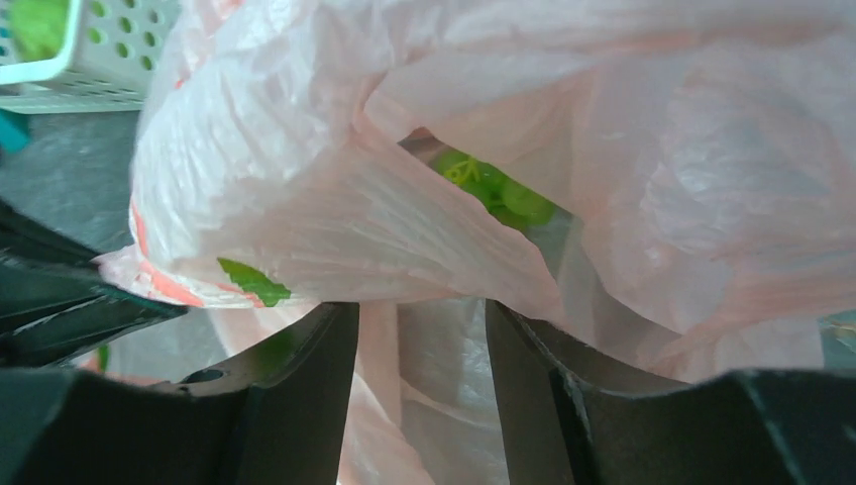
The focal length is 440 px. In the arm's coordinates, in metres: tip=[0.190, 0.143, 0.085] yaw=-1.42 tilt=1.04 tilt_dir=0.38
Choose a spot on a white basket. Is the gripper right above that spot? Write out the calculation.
White basket: pixel (93, 80)
Spot straight below the gripper: (422, 294)
Gap right in the image ≈ -0.206 m
Gap up in the image ≈ 0.120 m
Image right, in the arm's axes = (cos(yaw), sin(yaw)) = (cos(-1.42), sin(-1.42)) = (0.150, -0.989)
Image up, in the arm's axes = (-sin(yaw), cos(yaw)) = (0.989, 0.150)
Move = gap right * image right + gap up * image up = -0.206 * (0.150, -0.989) + 0.120 * (0.989, 0.150) = (0.088, 0.222) m
Target = tip + move = (0.190, 0.143) + (0.088, 0.222) = (0.278, 0.365) m
Length of the move = sqrt(0.088^2 + 0.222^2) = 0.239 m
Lined up (within 0.02 m)? 0.239 >= 0.02, so no
